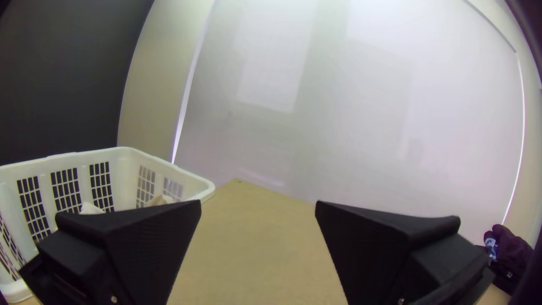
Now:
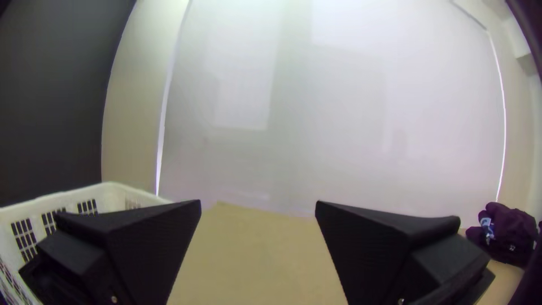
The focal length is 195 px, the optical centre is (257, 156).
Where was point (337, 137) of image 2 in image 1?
[361, 131]
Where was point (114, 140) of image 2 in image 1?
[135, 105]
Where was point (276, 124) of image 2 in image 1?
[302, 108]
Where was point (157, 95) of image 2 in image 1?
[185, 65]
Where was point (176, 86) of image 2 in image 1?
[205, 58]
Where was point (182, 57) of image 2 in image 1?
[214, 31]
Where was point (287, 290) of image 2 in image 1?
[294, 273]
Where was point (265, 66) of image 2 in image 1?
[297, 50]
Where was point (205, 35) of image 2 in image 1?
[240, 12]
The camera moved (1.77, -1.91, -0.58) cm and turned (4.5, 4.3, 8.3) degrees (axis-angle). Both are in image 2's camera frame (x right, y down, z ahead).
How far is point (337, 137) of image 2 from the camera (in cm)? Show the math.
In image 1: (361, 131)
Lens distortion: too large to triangulate
Estimated depth ≈ 62.7 cm
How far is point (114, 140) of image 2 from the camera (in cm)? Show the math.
In image 1: (135, 105)
Lens distortion: too large to triangulate
Estimated depth ≈ 89.7 cm
